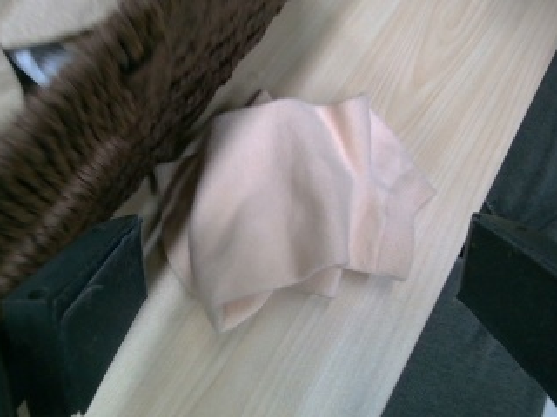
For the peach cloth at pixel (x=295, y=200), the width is 9cm.
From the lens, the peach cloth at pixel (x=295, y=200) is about 16cm away.
